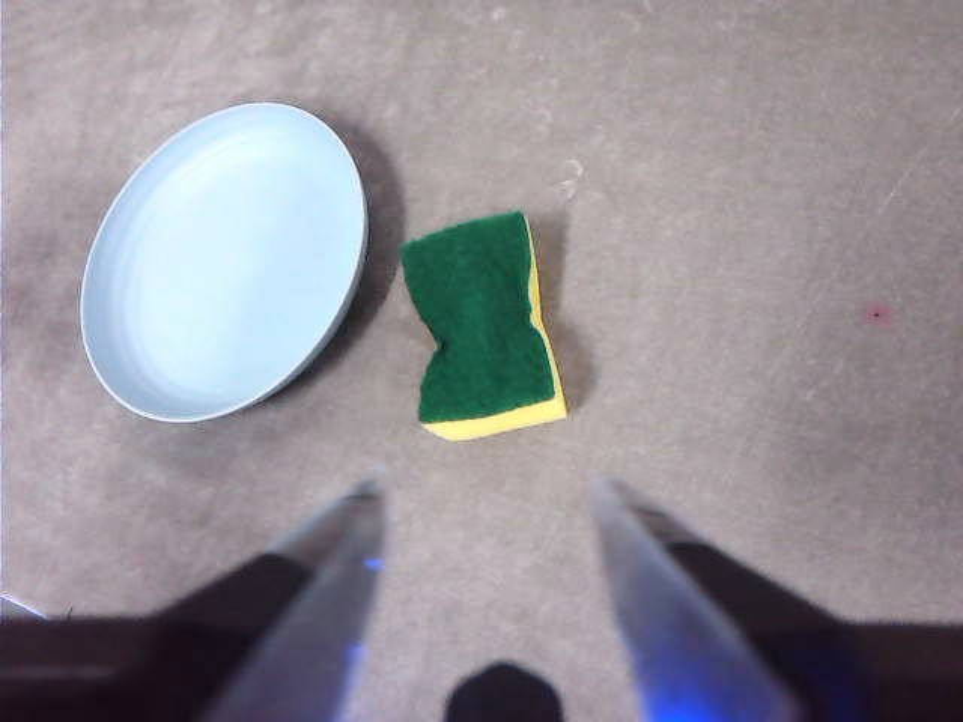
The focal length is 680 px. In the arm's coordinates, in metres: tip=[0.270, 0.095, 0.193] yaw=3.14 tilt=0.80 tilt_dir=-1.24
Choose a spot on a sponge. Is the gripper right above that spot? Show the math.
Sponge: pixel (489, 382)
Going straight down, the gripper lands at: (623, 565)
Offset right in the image ≈ -0.051 m
Offset up in the image ≈ 0.078 m
Image right, in the arm's axes = (cos(yaw), sin(yaw)) = (cos(3.14), sin(3.14)) = (-1.000, 0.002)
Image up, in the arm's axes = (-sin(yaw), cos(yaw)) = (-0.002, -1.000)
Move = offset right × image right + offset up × image up = -0.051 × (-1.000, 0.002) + 0.078 × (-0.002, -1.000) = (0.051, -0.078) m
New position = tip + move = (0.270, 0.095) + (0.051, -0.078) = (0.321, 0.017) m
Length of the move = √(0.051² + (-0.078)²) = 0.093 m
Lined up (within 0.02 m)? 0.093 ≥ 0.02, so no
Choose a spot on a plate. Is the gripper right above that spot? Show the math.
Plate: pixel (226, 259)
Going straight down, the gripper lands at: (623, 565)
Offset right in the image ≈ -0.233 m
Offset up in the image ≈ 0.187 m
Image right, in the arm's axes = (cos(yaw), sin(yaw)) = (cos(3.14), sin(3.14)) = (-1.000, 0.002)
Image up, in the arm's axes = (-sin(yaw), cos(yaw)) = (-0.002, -1.000)
Move = offset right × image right + offset up × image up = -0.233 × (-1.000, 0.002) + 0.187 × (-0.002, -1.000) = (0.233, -0.187) m
New position = tip + move = (0.270, 0.095) + (0.233, -0.187) = (0.503, -0.092) m
Length of the move = √(0.233² + (-0.187)²) = 0.299 m
Lined up (within 0.02 m)? 0.299 ≥ 0.02, so no
